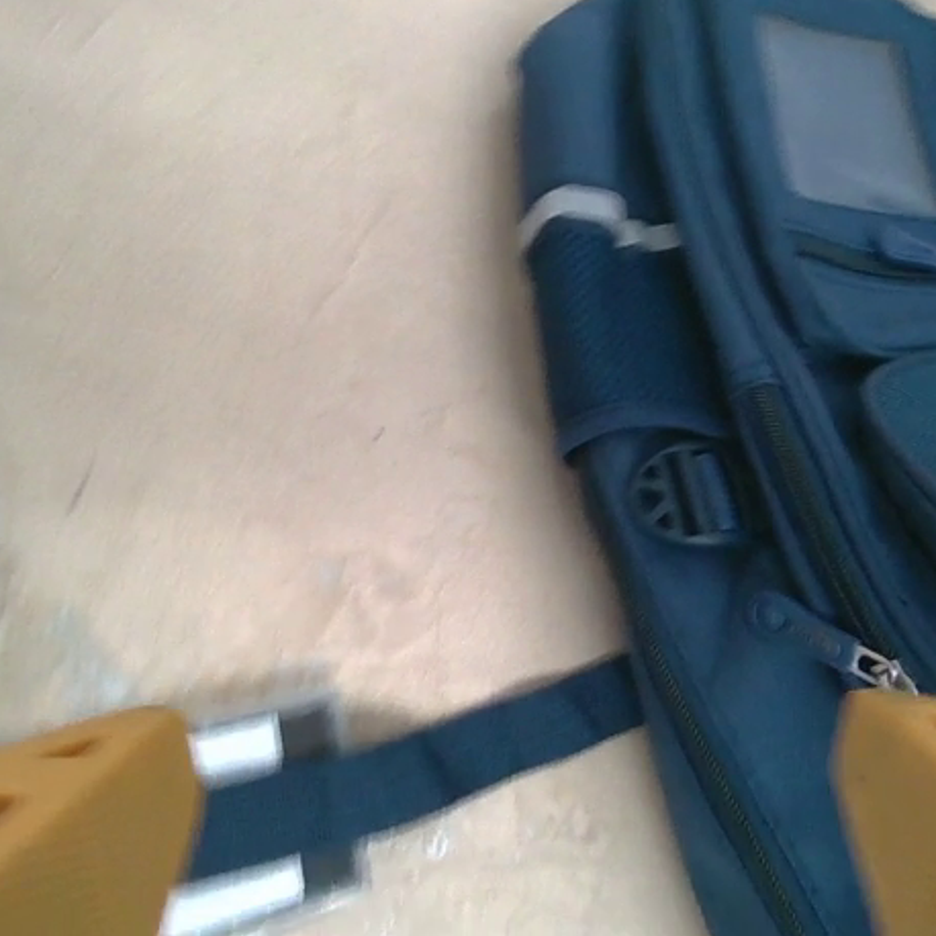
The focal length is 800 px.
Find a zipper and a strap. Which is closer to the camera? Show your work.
Zipper: at (900, 254), depth ≈ 29.0 cm
Strap: at (309, 806), depth ≈ 20.8 cm
Comparison: 20.8 < 29.0
Closer to the camera: strap
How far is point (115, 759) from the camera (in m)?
0.078
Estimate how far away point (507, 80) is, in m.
0.312
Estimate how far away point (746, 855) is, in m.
0.222
